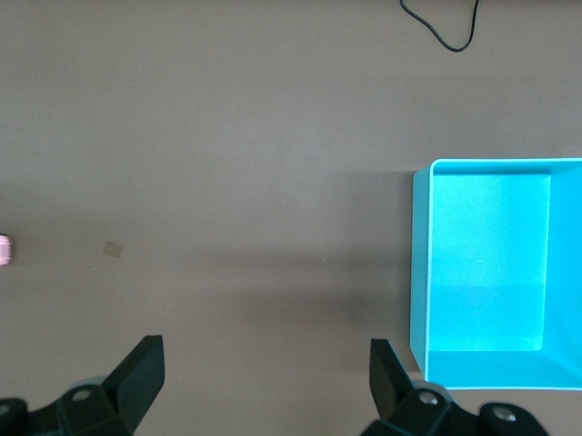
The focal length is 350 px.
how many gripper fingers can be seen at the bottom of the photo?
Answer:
there are two gripper fingers.
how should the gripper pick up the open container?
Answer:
grip one of its side walls at the rim, with one finger inside and one outside.
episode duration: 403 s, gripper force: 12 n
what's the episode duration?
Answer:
the episode duration is 403 s.
If I'm looking through this camera, how far away is the point at column 167, row 411? Report lengths in m. Leave out the unit.
Answer:
0.606
Let me know the depth of the teal bin at column 421, row 264. Report lengths in m. Leave out the unit.
Answer:
0.507
Camera-wise, the point at column 389, row 230 or the point at column 469, row 163, which is closer?
Answer:
point at column 469, row 163
What distance is the point at column 336, row 359 from the camera at? Report lengths in m. Leave out the unit.
Answer:
0.592
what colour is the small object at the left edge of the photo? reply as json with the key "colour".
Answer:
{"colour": "pink"}
